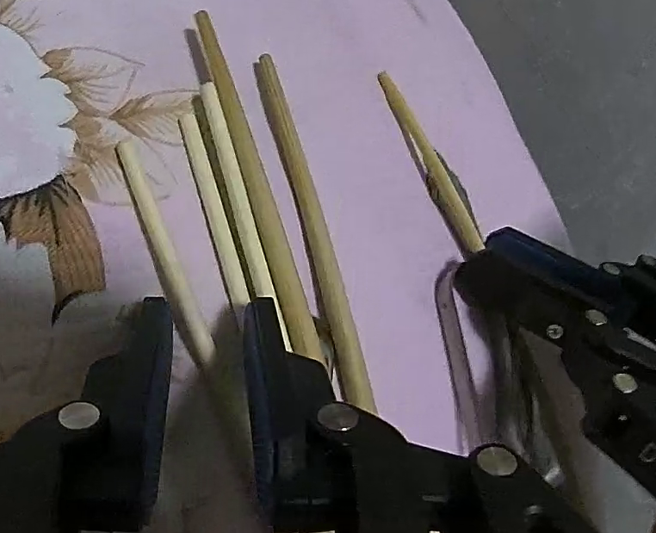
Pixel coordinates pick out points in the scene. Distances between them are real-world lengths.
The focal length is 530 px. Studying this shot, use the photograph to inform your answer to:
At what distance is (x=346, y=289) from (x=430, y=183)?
2.49 inches

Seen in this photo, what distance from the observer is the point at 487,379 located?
17.6cm

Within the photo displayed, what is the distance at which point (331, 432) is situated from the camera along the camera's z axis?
3.21 inches

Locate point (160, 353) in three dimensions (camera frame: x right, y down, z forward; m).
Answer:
(-0.032, 0.018, 0.099)

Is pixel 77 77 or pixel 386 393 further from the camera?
pixel 386 393

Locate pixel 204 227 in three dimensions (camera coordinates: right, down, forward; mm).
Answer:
(-32, -10, 133)

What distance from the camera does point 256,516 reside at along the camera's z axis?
0.12m

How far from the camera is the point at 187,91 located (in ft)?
0.46

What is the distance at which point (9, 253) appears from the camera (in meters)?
0.10

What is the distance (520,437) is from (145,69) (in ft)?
0.56

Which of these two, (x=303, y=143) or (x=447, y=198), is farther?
(x=447, y=198)

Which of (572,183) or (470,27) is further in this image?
(470,27)

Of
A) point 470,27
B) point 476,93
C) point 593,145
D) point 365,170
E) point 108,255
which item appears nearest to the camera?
point 108,255

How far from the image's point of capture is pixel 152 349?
9.8cm

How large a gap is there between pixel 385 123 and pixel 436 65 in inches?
2.43

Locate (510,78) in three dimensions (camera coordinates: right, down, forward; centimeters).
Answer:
(31.4, -29.1, 80.3)

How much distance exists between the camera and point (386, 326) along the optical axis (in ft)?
0.53

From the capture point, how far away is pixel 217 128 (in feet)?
0.46

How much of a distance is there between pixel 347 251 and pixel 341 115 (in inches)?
1.96

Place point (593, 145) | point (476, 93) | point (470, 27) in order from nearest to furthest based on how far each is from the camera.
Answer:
1. point (476, 93)
2. point (593, 145)
3. point (470, 27)

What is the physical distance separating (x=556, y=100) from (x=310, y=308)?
75.8cm

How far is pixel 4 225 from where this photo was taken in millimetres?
99

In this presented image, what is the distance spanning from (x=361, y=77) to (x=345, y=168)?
45mm
